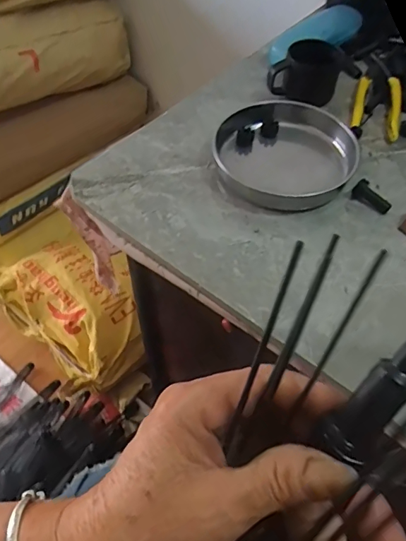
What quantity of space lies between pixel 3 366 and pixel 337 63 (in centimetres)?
107.6

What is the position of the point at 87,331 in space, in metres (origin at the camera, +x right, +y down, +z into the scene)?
(-0.259, 0.137, 1.028)

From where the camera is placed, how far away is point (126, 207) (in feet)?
1.43

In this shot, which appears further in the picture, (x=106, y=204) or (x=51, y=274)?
(x=51, y=274)

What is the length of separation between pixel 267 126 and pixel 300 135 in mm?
38

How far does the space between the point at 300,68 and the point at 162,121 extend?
0.17m

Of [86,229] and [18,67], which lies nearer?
[86,229]

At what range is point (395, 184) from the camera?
0.47 metres

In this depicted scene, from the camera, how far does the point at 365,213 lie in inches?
17.30

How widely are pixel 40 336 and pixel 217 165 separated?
81.4cm

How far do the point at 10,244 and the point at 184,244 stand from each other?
0.93 metres

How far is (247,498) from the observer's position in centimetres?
18.0

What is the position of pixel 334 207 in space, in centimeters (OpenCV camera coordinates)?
(12.7, -6.1, 44.3)

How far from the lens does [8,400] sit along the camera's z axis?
3.685 feet

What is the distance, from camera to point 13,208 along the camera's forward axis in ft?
3.76

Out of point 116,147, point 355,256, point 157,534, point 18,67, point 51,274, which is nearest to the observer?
point 157,534

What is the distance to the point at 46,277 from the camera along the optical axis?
3.507 ft

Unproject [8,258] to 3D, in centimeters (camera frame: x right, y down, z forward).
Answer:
(-52.1, -3.3, 122.9)

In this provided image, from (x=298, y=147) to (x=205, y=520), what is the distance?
0.42 meters

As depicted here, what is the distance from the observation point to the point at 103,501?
19.0cm

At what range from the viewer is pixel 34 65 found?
985 millimetres

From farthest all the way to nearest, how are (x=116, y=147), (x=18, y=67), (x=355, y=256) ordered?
1. (x=18, y=67)
2. (x=116, y=147)
3. (x=355, y=256)
